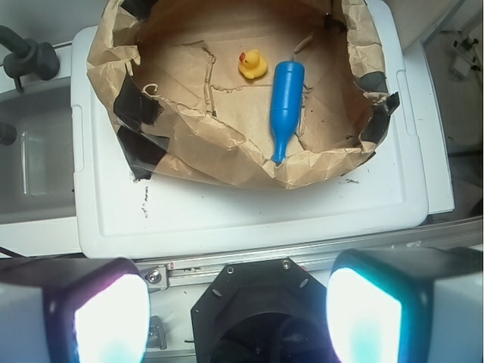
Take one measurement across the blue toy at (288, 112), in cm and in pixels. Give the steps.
Actual size ≈ 3.4 cm
Edge pixels: (270, 111), (300, 114)
Size in the image = √((300 − 270)² + (114 − 111)²) = 30 px
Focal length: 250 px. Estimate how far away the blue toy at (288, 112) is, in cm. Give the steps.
Depth = focal length × actual size ÷ size in the image = 250 × 3.4 ÷ 30 = 28.3 cm
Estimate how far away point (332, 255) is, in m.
0.28
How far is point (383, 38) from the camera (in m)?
0.30
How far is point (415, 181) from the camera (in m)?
0.29
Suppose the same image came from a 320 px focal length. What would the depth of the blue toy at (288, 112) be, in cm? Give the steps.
Depth = focal length × actual size ÷ size in the image = 320 × 3.4 ÷ 30 = 36.3 cm
